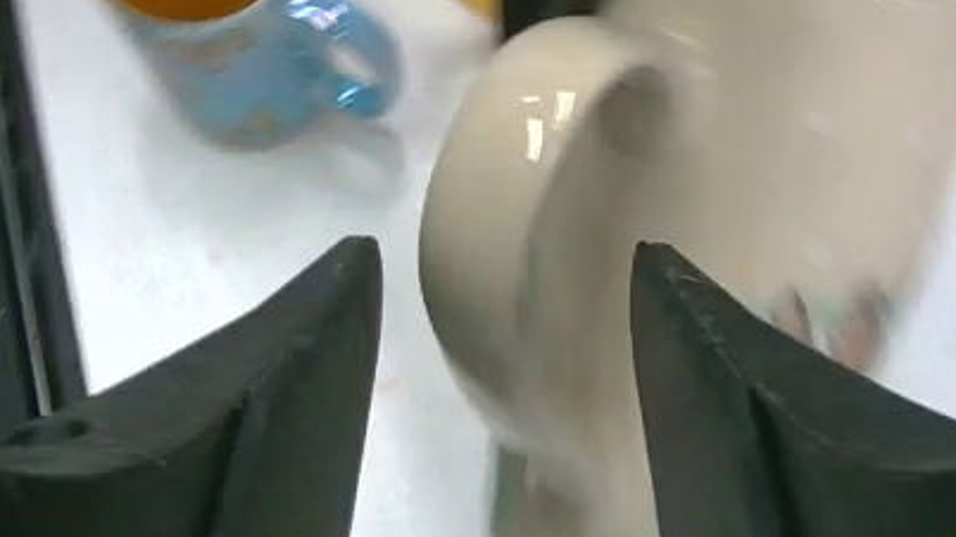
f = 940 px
In the camera's view, which direction should the gripper travel to reach the cream mug at pixel (769,115), left or right?

right

In a left-to-right mirrored copy of this picture, which half holds the cream mug at pixel (769,115): right or left?

left

